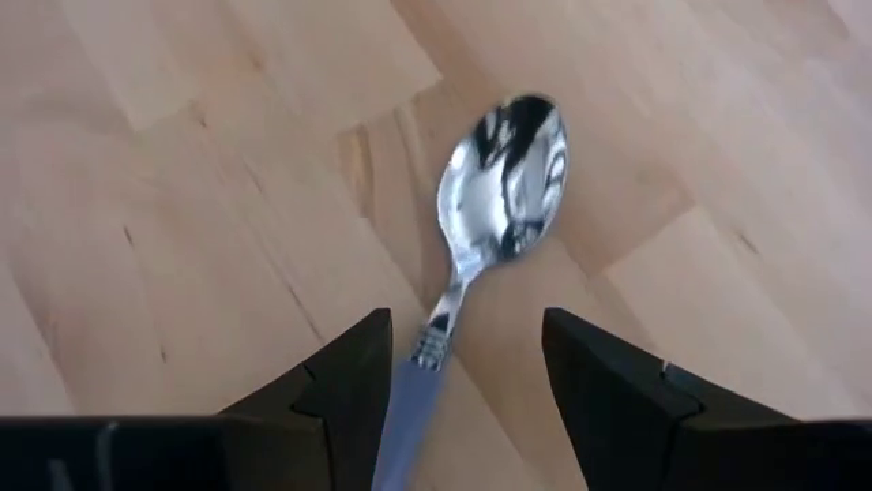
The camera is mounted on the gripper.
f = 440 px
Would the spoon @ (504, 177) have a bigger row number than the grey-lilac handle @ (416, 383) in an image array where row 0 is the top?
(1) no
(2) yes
(1) no
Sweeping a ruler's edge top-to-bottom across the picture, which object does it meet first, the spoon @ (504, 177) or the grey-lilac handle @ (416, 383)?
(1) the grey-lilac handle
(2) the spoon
(2) the spoon
